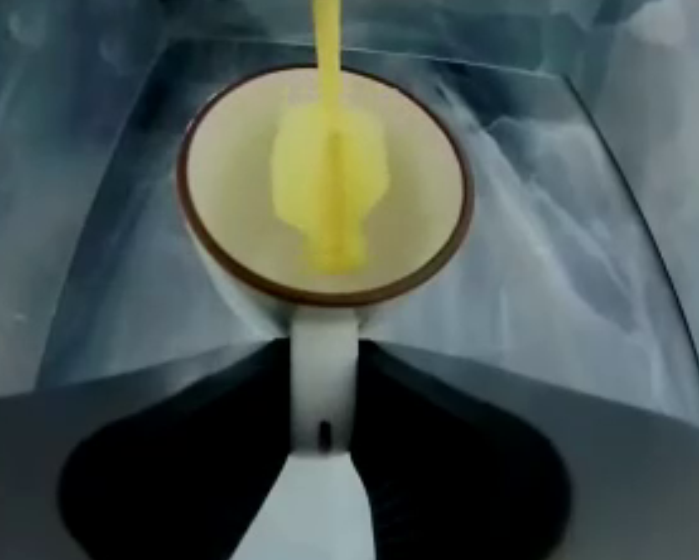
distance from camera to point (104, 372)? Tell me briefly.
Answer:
The z-distance from the camera to point (104, 372) is 6.0 in.
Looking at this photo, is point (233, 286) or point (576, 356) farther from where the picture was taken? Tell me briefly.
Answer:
Between point (576, 356) and point (233, 286), the one that lies farther from the camera is point (576, 356).
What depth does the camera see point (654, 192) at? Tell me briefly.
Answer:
Measured from the camera, point (654, 192) is 8.4 in away.
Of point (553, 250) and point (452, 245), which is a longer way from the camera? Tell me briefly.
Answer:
Depth comparison of point (553, 250) and point (452, 245): the farther is point (553, 250).
